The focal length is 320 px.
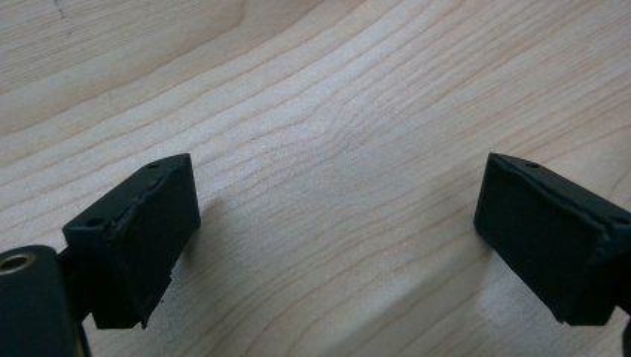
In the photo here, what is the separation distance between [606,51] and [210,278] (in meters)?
0.17

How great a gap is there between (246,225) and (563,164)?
0.11 meters

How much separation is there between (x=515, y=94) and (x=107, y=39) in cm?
15.9

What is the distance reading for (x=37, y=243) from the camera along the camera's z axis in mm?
95

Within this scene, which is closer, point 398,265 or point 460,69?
point 398,265

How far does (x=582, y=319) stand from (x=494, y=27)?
0.380 feet

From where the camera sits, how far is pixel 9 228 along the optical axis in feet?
0.32

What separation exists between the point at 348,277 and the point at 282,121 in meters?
0.06

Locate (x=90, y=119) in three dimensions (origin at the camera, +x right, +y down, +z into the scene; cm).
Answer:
(-7.9, -2.1, 11.2)

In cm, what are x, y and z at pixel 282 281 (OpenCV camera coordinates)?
(-1.0, 2.9, 9.2)

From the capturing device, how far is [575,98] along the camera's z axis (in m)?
0.12

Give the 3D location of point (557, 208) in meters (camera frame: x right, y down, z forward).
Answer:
(0.049, 0.006, 0.065)

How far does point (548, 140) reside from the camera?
0.11 meters

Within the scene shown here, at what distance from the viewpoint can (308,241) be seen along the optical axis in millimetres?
97

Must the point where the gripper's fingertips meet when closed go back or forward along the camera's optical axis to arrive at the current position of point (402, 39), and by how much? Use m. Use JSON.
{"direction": "forward", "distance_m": 0.018}

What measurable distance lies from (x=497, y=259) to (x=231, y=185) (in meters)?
0.08

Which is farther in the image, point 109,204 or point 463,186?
point 463,186

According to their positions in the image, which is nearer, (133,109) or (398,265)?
(398,265)

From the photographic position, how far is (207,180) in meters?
0.10

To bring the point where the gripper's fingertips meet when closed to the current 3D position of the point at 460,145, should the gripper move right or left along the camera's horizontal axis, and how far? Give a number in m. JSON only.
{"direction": "right", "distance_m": 0.040}

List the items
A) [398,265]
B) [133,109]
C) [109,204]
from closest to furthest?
[109,204] → [398,265] → [133,109]

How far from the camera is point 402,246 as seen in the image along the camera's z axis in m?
0.10

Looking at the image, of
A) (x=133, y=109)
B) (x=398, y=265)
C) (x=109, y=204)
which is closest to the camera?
(x=109, y=204)

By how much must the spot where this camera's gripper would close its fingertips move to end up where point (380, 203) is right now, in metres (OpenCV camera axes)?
(0.010, 0.006, -0.010)

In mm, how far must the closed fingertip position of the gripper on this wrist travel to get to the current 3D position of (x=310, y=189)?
14

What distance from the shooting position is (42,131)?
11.0 centimetres

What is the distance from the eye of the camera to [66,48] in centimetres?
12.5
